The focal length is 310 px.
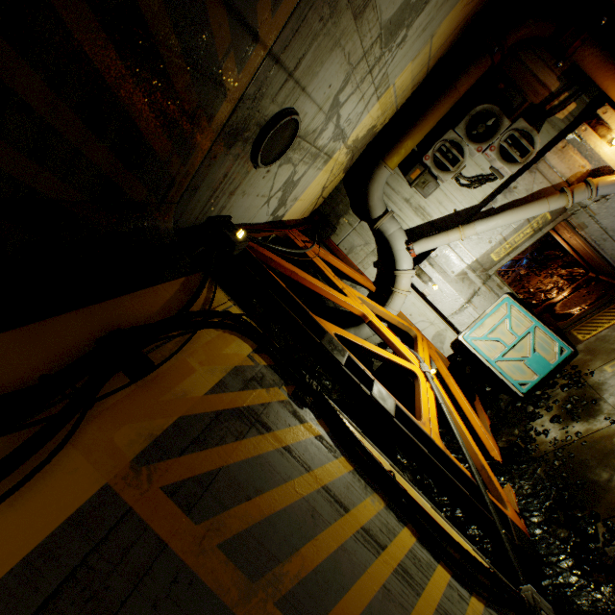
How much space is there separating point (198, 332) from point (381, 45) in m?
4.53

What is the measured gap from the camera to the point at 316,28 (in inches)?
117

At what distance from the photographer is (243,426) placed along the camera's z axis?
258 cm

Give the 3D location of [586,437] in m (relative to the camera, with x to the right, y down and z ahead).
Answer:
(5.13, 2.40, 5.66)

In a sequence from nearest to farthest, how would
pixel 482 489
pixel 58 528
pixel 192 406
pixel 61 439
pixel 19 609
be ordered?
pixel 19 609
pixel 58 528
pixel 61 439
pixel 192 406
pixel 482 489

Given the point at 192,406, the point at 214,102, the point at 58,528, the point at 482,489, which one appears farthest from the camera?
the point at 482,489

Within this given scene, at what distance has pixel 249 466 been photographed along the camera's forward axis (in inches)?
93.4

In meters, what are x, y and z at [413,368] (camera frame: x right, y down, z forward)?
(2.24, 1.28, 6.47)

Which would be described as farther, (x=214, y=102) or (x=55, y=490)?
(x=214, y=102)

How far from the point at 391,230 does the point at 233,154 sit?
5218mm

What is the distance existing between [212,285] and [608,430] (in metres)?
7.14

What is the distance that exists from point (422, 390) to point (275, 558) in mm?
4616

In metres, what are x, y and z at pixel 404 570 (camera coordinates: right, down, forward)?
(0.85, 2.33, 2.72)

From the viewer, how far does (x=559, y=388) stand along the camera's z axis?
274 inches

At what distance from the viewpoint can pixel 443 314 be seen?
830 cm

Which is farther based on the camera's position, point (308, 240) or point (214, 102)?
point (308, 240)

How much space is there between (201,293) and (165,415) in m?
1.40

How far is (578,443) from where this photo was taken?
5.68m

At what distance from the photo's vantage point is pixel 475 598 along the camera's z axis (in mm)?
3098

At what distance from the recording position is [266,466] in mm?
2475

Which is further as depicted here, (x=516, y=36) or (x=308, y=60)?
(x=516, y=36)

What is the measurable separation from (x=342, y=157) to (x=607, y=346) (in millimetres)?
7272

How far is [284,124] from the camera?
3773 millimetres
